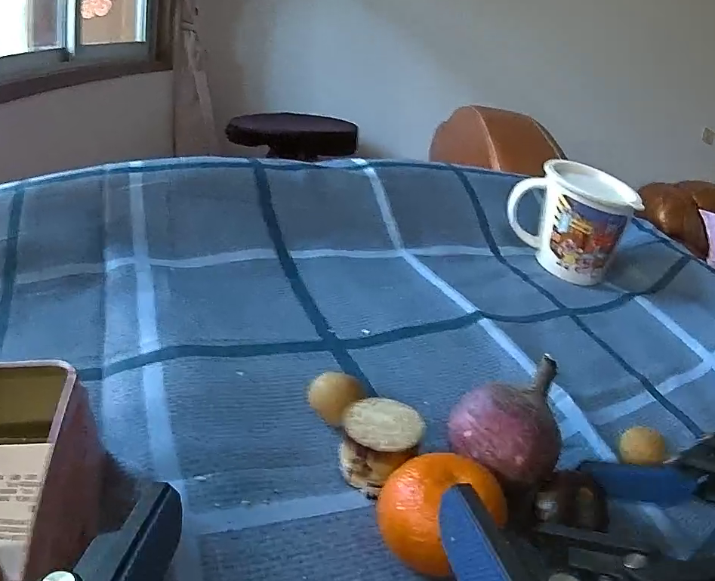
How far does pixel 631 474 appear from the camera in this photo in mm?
163

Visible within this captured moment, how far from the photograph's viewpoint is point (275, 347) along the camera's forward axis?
25.6cm

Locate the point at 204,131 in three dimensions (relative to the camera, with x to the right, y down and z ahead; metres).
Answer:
(-0.777, -0.868, 2.267)

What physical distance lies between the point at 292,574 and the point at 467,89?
100.11 inches

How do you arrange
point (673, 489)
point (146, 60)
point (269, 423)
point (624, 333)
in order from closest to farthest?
1. point (673, 489)
2. point (269, 423)
3. point (624, 333)
4. point (146, 60)

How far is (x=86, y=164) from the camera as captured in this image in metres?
1.559

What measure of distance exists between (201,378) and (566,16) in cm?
266.2

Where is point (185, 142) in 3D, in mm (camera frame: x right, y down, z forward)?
(-883, -817, 2271)

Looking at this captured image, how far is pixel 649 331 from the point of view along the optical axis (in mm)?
352

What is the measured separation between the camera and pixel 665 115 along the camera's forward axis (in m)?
2.131

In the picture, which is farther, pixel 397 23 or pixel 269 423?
pixel 397 23

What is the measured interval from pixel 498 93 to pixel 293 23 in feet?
3.747

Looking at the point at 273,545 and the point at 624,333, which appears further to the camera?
the point at 624,333

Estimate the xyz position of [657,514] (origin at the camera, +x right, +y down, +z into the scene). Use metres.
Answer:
(0.155, 0.101, 0.177)

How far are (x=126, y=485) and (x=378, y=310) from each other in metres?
0.194

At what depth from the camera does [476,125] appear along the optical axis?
1459 millimetres

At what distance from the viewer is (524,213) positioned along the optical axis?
1.472ft

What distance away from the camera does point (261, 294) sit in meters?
0.301

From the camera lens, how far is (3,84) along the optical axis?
3.327ft

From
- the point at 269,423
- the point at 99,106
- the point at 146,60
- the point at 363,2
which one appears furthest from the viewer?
the point at 363,2

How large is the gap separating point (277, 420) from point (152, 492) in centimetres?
11.0

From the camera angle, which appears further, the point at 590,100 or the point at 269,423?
the point at 590,100

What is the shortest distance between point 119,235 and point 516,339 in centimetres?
29.6
